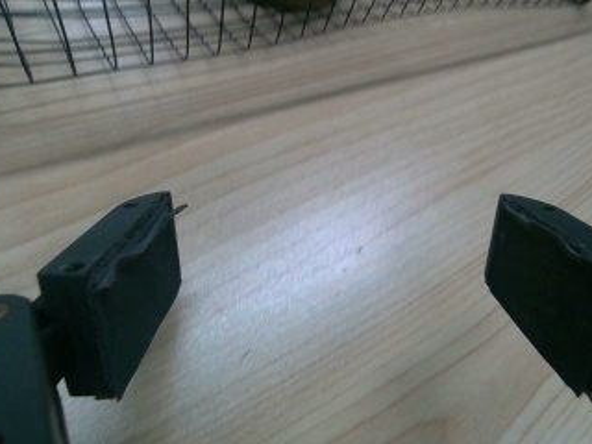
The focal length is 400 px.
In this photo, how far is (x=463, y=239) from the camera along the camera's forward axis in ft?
0.477

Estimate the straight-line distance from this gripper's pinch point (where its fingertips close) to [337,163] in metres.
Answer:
0.050

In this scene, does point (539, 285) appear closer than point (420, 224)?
Yes

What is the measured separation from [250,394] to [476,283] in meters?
0.084

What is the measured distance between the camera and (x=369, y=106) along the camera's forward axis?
17.5cm

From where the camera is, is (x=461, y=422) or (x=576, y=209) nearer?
(x=461, y=422)

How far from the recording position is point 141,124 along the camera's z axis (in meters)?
0.145

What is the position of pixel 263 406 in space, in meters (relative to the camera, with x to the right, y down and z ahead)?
(-0.008, 0.048, 0.104)

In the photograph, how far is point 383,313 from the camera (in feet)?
0.407

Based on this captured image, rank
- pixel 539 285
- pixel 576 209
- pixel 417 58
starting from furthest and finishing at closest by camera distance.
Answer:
pixel 417 58
pixel 576 209
pixel 539 285

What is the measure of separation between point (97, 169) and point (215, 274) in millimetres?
53

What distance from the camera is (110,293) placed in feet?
0.226

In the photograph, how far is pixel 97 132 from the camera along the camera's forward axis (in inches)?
5.51

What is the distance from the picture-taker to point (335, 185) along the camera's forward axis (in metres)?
0.148

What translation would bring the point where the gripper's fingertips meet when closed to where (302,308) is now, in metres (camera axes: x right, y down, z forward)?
(-0.006, 0.030, 0.013)

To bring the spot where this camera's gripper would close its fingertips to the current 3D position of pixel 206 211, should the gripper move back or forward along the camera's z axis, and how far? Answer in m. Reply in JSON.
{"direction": "forward", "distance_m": 0.024}

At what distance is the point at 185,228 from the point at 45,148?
0.054 m

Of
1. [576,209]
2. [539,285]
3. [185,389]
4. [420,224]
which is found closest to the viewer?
[539,285]

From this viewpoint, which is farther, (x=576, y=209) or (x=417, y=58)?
(x=417, y=58)

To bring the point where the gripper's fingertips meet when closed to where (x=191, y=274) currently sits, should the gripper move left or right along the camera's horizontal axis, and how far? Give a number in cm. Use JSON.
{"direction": "left", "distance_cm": 3.9}

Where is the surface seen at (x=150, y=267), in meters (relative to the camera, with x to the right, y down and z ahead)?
(-0.031, 0.010, 0.085)

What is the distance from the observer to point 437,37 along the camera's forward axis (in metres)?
0.218

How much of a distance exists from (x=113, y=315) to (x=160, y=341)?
4.1cm

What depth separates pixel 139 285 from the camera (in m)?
0.081

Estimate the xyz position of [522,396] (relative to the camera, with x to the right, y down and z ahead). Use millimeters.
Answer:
(68, 52, 117)

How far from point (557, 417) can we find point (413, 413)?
46 millimetres
